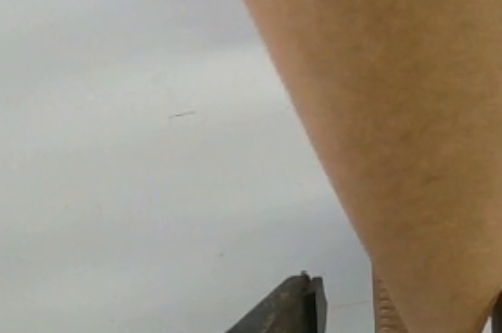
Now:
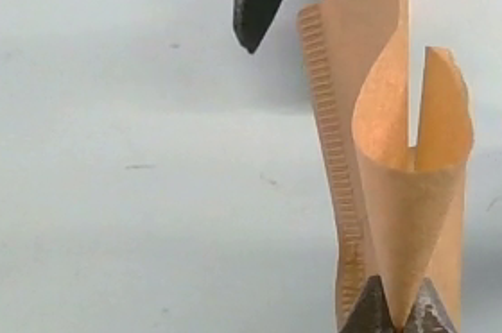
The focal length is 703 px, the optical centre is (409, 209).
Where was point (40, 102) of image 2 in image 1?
[84, 67]
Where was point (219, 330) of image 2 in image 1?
[275, 268]
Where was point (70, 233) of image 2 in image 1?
[126, 191]
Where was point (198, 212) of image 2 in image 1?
[242, 152]
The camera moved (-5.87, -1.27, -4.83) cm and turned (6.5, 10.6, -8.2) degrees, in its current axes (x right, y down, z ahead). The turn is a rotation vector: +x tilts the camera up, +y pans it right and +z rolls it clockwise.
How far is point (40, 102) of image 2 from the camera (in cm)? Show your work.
Same point in image 1: (84, 67)
Lens distortion: small
Without the rotation = (84, 67) rotated by (-6.5, -10.6, 8.2) degrees = (-60, 79)
Parallax in x = -60 - 40 = -100 px
Pixels from centre = -60 - 409 = -469 px
Depth = (focal length · move right - pixels from centre · move ahead) / parallax = (703 · (-5.87) - (-469) · (-4.83)) / (-100) = (-4126.61 - 2265.27) / (-100) = -6391.88 / (-100) = 63.9 cm
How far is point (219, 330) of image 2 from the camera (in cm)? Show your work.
Same point in image 1: (275, 268)
Lens distortion: small
Without the rotation = (275, 268) rotated by (-6.5, -10.6, 8.2) degrees = (117, 324)
Parallax in x = 117 - 219 = -102 px
Pixels from centre = 117 - 409 = -292 px
Depth = (focal length · move right - pixels from centre · move ahead) / parallax = (703 · (-5.87) - (-292) · (-4.83)) / (-102) = (-4126.61 - 1410.36) / (-102) = -5536.97 / (-102) = 54.3 cm
